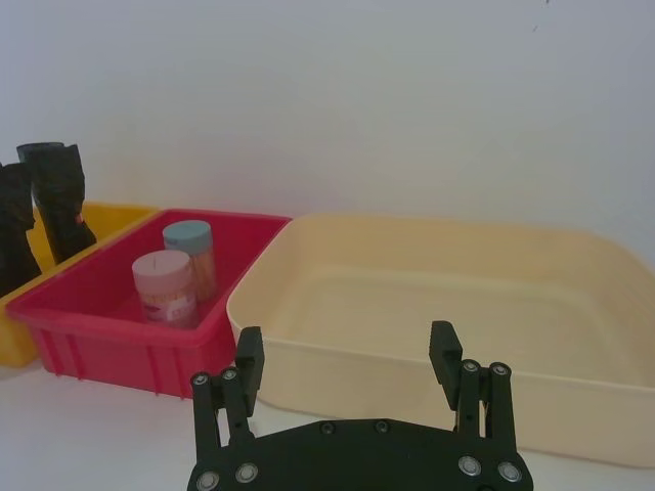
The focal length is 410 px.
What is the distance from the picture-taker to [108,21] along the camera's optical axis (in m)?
0.50

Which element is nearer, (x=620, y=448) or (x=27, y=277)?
(x=620, y=448)

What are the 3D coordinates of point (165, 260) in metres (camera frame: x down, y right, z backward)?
(0.014, -0.149, -0.369)

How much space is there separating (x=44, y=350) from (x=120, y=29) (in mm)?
398

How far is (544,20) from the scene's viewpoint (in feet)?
1.33

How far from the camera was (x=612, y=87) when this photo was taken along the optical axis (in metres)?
0.42

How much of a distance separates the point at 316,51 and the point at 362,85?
0.215 ft

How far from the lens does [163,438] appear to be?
295mm

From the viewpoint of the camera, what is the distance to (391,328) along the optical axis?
16.23 inches

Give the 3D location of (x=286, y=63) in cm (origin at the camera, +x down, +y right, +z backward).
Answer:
(-21.5, -5.0, -47.9)

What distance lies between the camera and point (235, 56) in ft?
1.60

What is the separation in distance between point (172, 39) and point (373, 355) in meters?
0.46

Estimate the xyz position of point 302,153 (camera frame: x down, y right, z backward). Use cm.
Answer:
(-11.7, -3.3, -52.1)

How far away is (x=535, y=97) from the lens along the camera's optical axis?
0.44 metres

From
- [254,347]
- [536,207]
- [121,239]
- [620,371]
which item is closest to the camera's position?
[254,347]

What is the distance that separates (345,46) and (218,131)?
0.20 m

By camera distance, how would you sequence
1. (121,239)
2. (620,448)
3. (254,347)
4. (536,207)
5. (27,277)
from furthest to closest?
(536,207), (121,239), (27,277), (620,448), (254,347)

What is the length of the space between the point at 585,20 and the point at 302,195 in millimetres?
363

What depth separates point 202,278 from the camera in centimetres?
43.9

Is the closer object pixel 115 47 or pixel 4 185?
pixel 4 185

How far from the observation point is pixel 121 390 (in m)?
0.34

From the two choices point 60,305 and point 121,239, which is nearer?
point 60,305

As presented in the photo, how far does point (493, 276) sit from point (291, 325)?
0.25 meters
